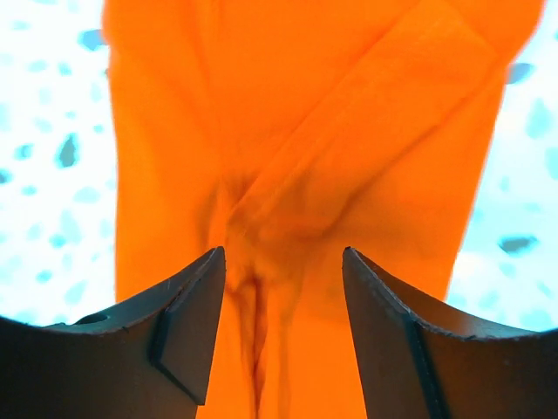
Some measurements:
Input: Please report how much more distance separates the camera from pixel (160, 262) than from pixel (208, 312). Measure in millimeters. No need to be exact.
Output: 86 mm
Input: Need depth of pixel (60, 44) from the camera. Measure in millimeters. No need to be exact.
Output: 198 mm
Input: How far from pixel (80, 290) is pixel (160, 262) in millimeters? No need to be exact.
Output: 84 mm
